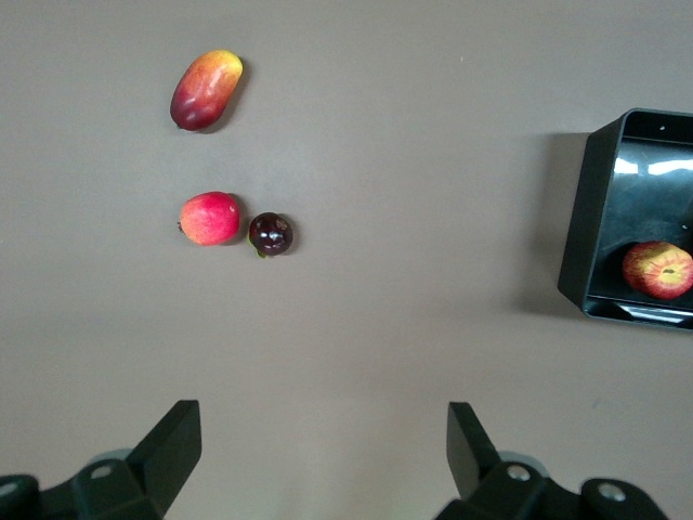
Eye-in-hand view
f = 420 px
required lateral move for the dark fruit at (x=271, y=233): left
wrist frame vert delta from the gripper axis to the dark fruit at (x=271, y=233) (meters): up: 0.069
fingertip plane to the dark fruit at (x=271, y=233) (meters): 0.414
